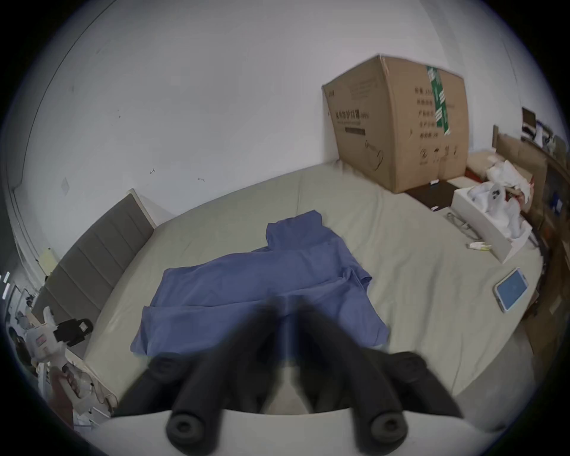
> Could you work out the distance between the shirt located at x=262, y=284 and the spot at x=308, y=235 (inches)?
7.1
